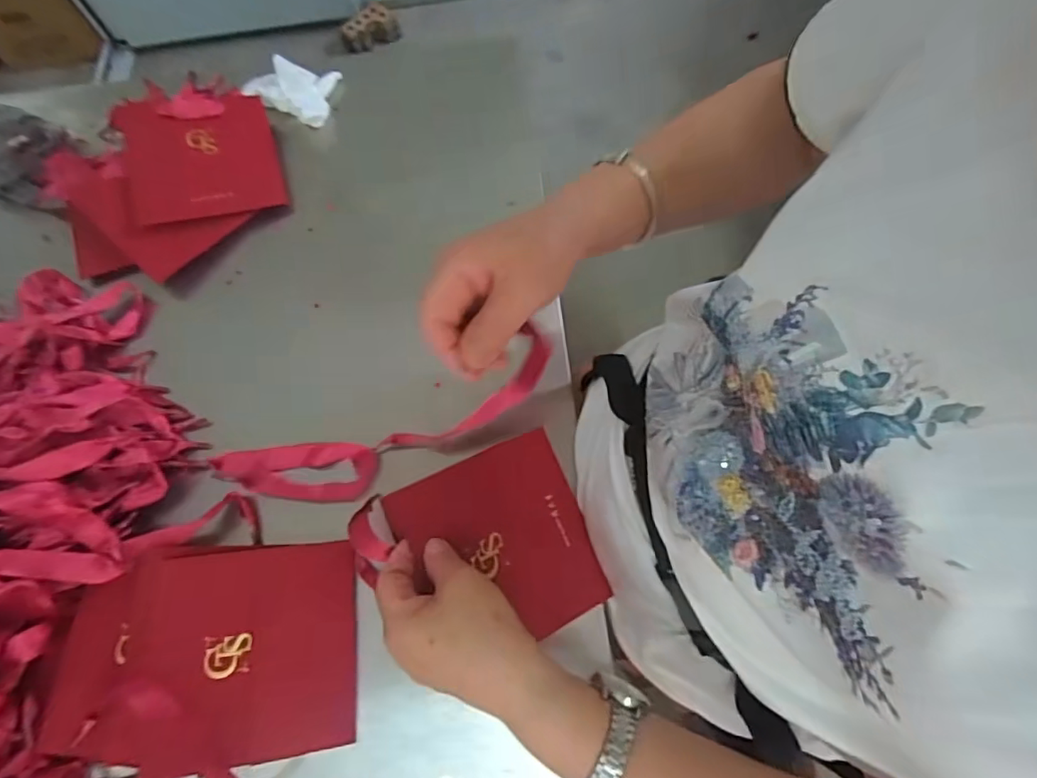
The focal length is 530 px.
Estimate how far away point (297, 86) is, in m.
0.586
